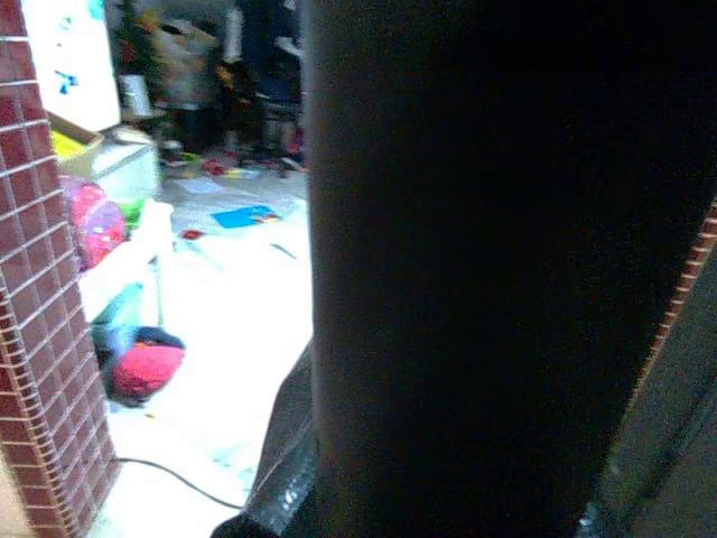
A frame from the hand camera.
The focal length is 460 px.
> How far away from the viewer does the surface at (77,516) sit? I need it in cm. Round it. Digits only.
79
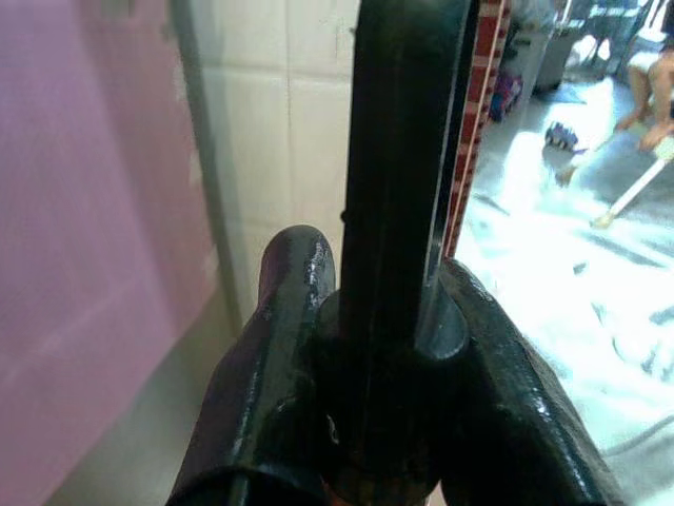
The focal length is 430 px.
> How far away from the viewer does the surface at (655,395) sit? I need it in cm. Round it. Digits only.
102
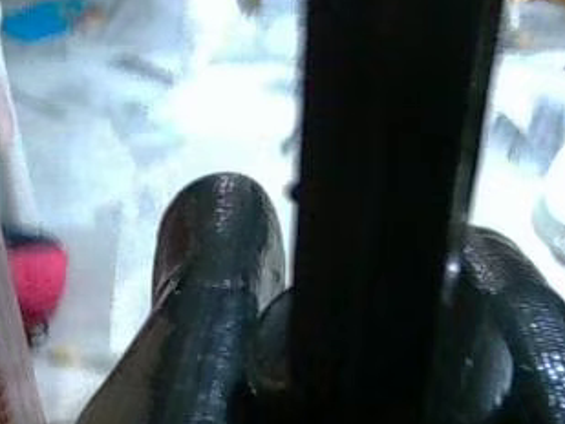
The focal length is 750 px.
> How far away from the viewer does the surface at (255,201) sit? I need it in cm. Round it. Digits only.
10
